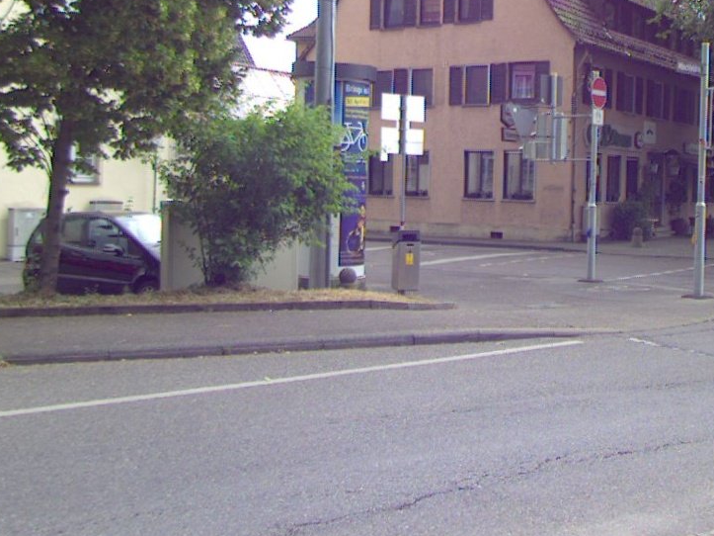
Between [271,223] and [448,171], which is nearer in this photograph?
[271,223]

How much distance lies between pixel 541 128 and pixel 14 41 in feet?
35.9

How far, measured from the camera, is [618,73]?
34.5 m

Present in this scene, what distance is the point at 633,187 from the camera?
35.8 m

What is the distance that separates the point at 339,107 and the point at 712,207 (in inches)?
1173

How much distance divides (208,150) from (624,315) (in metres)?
5.60

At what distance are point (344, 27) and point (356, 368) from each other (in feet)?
100.0

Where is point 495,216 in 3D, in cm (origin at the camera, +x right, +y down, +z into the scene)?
(485, -175, 3358)

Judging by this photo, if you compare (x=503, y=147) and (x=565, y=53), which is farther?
(x=503, y=147)

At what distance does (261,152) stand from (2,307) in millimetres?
3319

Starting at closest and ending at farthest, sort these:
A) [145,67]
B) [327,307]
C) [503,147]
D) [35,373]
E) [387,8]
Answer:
[35,373] → [145,67] → [327,307] → [503,147] → [387,8]

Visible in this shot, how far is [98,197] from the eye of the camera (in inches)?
995

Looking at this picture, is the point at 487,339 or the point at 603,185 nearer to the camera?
the point at 487,339

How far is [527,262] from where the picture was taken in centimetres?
2238

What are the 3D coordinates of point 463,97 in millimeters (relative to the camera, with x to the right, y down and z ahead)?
(3803, -5811, 34005)

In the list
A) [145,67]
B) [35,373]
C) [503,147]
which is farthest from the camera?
[503,147]

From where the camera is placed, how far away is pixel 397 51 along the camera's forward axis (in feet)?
118

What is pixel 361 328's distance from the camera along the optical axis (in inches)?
389

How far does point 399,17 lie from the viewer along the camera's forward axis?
35.6 meters

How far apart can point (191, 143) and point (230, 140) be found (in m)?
0.93

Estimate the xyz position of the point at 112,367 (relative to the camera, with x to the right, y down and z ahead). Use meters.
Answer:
(-1.97, 0.77, 8.30)

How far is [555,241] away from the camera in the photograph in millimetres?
29648

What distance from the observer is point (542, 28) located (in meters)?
31.9
